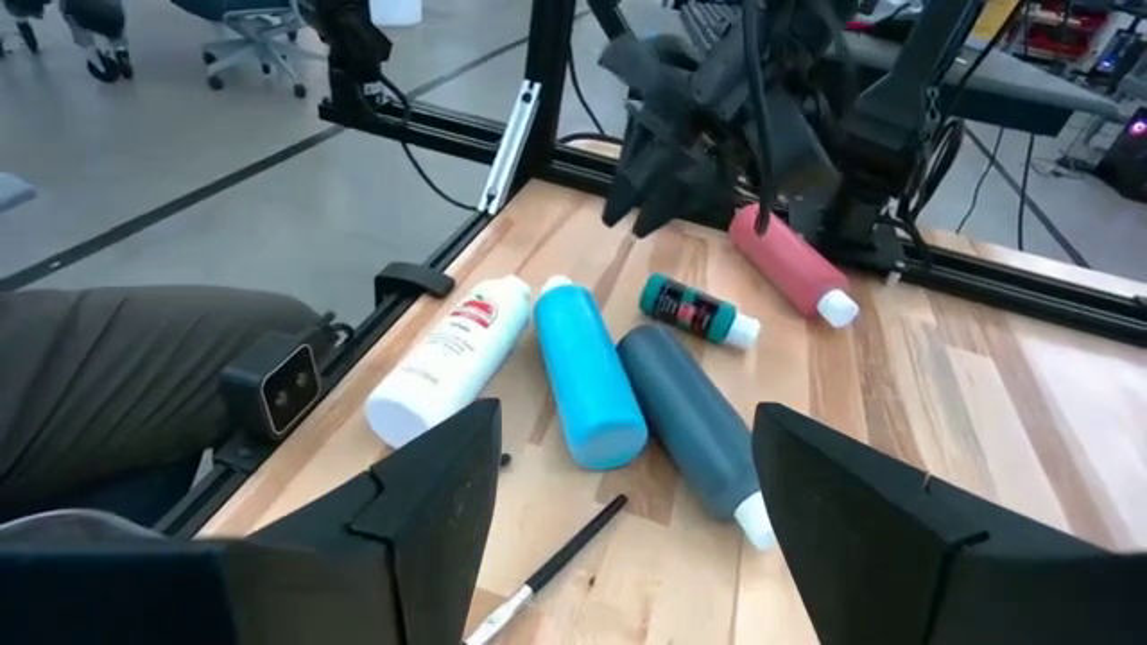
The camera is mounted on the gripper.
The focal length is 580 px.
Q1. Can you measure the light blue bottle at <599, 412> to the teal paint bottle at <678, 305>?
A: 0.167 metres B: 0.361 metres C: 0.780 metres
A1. A

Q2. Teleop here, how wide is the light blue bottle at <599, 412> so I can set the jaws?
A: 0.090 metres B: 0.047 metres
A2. B

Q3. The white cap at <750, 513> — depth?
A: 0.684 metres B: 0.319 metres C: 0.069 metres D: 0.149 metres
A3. B

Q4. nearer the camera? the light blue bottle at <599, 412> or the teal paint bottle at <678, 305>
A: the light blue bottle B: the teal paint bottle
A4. A

